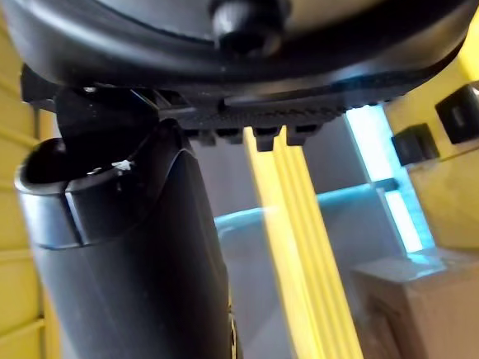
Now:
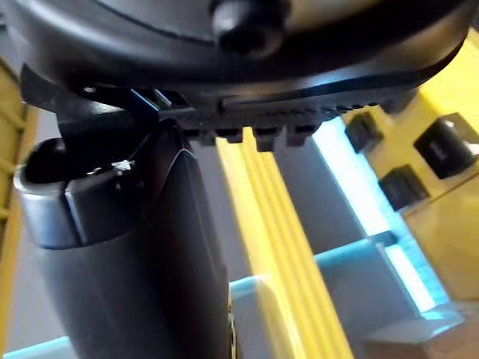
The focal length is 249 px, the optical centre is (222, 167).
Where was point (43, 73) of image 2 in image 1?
on the gripper
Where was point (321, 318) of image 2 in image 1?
[327, 267]
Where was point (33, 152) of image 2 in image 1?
on the gripper
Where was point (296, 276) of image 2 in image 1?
[309, 234]
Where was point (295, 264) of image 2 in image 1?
[310, 224]
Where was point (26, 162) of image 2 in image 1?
on the gripper
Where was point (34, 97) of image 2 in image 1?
on the gripper
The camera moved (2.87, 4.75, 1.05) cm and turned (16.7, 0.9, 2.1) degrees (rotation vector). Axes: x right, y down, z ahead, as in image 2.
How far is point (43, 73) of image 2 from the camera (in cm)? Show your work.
Match in image 1: it moves with the camera, so can't triangulate
Estimated depth ≈ 5.9 cm
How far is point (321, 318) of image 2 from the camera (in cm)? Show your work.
Match in image 1: (327, 267)
Lens distortion: small
With the camera's turn undone = (327, 267) rotated by (-16.7, -0.9, -2.1) degrees = (347, 359)
Disparity in y = 359 - 318 = 41 px
Pixels from centre = 359 - 167 = 192 px
Depth = (focal length × move down - pixels from centre × move ahead) / disparity = (249 × 4.75 - 192 × 1.05) / 41 = (1182.75 - 201.6) / 41 = 981.15 / 41 = 23.9 cm
